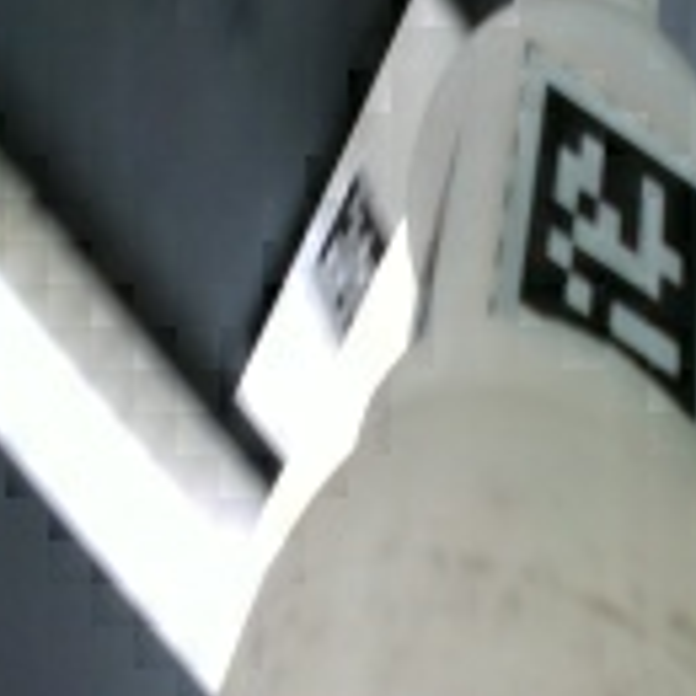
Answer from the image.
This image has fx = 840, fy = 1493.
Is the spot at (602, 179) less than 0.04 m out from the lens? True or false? False.
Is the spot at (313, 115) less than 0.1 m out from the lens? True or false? False.
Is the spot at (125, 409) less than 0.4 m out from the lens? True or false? True.
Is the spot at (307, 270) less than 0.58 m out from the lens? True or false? True.
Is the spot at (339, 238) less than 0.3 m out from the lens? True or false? True.
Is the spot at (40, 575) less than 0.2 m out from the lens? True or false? False.
